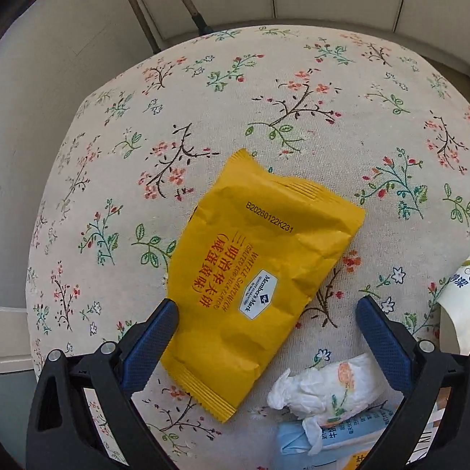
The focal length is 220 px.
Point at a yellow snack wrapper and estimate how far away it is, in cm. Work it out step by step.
Location: (258, 245)
Edge pixels: (178, 240), (298, 319)
Span in pixels = √((298 - 178)² + (319 - 240)²) = 144 px
True span ≈ 6.9 cm
Depth = focal length · true span / span in pixels = 220 · 6.9 / 144 = 10.5 cm
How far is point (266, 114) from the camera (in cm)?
12.6
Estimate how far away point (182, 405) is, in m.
0.10
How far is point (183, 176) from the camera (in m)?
0.12
